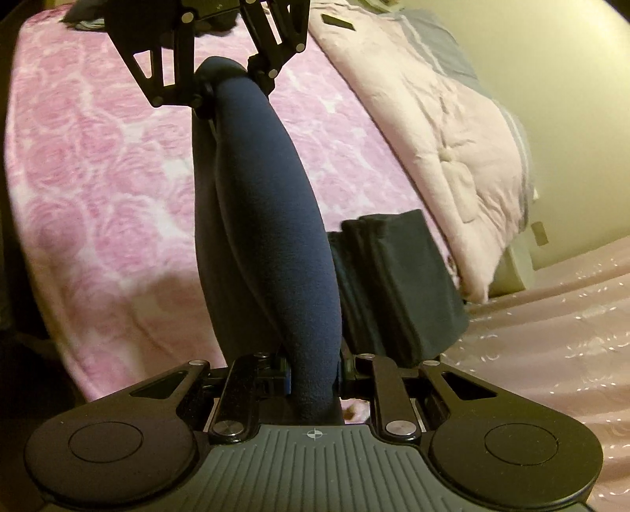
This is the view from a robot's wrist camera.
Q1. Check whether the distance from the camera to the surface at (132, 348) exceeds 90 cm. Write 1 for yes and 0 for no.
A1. 0

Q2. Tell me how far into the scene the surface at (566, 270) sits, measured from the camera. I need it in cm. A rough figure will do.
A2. 137 cm

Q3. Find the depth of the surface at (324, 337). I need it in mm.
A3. 100 mm

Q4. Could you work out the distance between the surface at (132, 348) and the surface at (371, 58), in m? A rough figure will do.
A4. 1.23 m

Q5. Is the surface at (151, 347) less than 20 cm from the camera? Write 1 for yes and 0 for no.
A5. 0

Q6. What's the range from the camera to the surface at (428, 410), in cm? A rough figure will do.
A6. 7 cm

